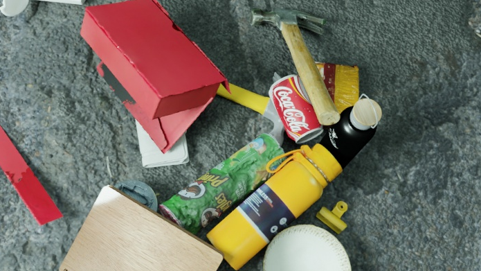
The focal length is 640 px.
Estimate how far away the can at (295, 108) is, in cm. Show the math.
Edge pixels: (276, 73), (308, 141)
Physical size across the line of sight ≈ 12.7 cm
Apparent size = √((308 - 276)² + (141 - 73)²) = 75 px
Distance = focal length × physical size / apparent size = 640 × 12.7 / 75 = 108.4 cm
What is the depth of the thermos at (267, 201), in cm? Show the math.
Edge pixels: (223, 256), (329, 151)
Physical size across the line of sight ≈ 23.6 cm
Apparent size = √((329 - 223)² + (256 - 151)²) = 149 px
Distance = focal length × physical size / apparent size = 640 × 23.6 / 149 = 101.4 cm
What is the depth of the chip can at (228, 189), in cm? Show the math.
Edge pixels: (171, 220), (280, 145)
Physical size across the line of sight ≈ 21.8 cm
Apparent size = √((280 - 171)² + (220 - 145)²) = 132 px
Distance = focal length × physical size / apparent size = 640 × 21.8 / 132 = 105.7 cm
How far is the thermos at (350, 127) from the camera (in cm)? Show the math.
Edge pixels: (377, 102), (330, 152)
Physical size across the line of sight ≈ 10.9 cm
Apparent size = √((377 - 330)² + (152 - 102)²) = 69 px
Distance = focal length × physical size / apparent size = 640 × 10.9 / 69 = 101.1 cm
